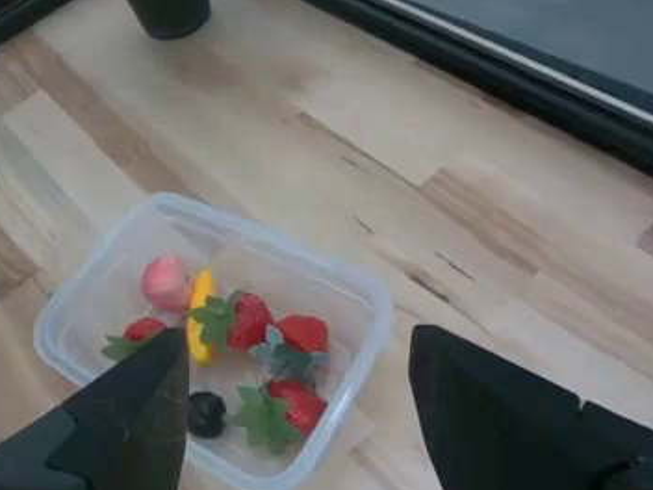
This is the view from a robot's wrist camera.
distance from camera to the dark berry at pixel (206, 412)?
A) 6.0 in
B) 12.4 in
B)
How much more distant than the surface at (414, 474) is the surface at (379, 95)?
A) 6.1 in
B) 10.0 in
A)
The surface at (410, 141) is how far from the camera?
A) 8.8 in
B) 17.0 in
B)
